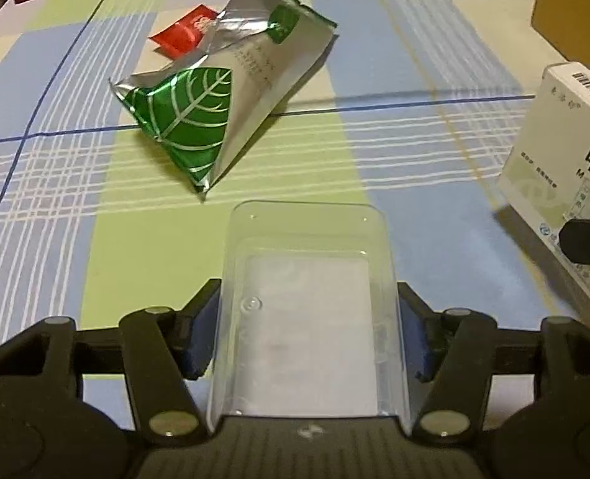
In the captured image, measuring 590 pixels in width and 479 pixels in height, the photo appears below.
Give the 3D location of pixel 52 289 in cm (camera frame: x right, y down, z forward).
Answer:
(-11.8, 2.7, 20.5)

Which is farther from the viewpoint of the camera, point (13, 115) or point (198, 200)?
point (13, 115)

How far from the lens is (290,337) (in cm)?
12.5

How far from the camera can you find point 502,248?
0.22 meters

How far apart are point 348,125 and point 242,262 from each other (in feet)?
0.55

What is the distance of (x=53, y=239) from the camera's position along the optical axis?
0.22 metres

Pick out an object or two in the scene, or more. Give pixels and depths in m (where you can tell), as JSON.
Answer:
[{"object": "clear plastic tray", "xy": [309, 280]}, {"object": "red sachet", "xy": [186, 29], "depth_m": 0.316}, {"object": "foil pouch", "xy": [220, 94], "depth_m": 0.248}, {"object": "tablecloth", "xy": [8, 187], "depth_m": 0.248}]

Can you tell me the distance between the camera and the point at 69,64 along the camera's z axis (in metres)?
0.33

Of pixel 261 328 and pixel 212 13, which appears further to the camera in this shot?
pixel 212 13

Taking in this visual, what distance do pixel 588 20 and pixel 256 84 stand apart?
27.5 cm

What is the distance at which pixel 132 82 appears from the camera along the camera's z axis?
23.7 centimetres

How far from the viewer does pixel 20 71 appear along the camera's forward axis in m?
0.33

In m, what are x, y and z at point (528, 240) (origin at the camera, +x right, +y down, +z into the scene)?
(0.121, 0.003, 0.221)

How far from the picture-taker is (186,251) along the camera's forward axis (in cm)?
22.2

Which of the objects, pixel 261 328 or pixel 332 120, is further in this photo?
pixel 332 120

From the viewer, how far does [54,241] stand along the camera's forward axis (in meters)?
0.22

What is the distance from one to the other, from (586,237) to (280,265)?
11.8cm
